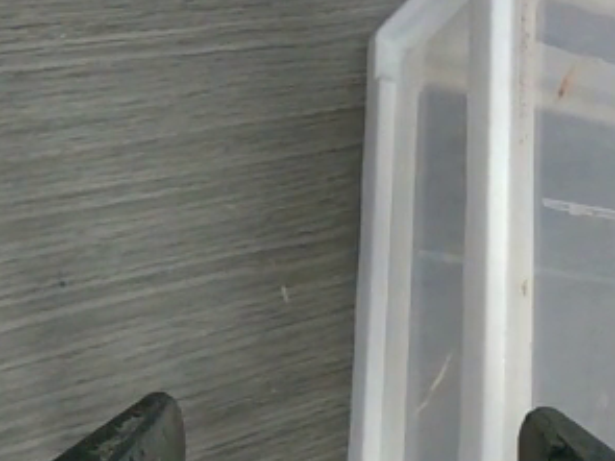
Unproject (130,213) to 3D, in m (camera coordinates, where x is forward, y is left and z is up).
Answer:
(0.256, 0.049, 0.004)

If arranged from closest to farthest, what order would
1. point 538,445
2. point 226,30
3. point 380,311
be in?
point 538,445, point 380,311, point 226,30

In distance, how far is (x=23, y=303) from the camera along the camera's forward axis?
0.789ft

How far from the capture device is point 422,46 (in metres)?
0.259

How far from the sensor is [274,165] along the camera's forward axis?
274 millimetres

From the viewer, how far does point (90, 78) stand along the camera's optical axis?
0.260m

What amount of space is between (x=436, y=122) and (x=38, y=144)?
109mm

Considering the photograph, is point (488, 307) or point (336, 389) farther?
point (336, 389)

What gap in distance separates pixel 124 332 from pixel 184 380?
0.021 meters

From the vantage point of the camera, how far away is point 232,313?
259 mm

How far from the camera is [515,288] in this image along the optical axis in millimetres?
177

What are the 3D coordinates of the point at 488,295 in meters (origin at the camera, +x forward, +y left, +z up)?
(0.178, -0.036, -0.013)

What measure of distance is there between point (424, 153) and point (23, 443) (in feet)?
0.435

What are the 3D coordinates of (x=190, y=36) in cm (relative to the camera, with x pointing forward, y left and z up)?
(27.3, 3.4, 5.6)

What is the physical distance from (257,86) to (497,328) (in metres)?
0.130

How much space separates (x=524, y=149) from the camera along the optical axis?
186mm

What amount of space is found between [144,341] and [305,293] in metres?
0.049

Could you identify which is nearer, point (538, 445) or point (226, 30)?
point (538, 445)

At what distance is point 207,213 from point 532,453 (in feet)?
0.503

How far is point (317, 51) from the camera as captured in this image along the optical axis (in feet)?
0.942

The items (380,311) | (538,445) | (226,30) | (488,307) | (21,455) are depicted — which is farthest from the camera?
(226,30)

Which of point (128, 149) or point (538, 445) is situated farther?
point (128, 149)

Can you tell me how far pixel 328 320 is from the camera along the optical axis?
0.269 meters
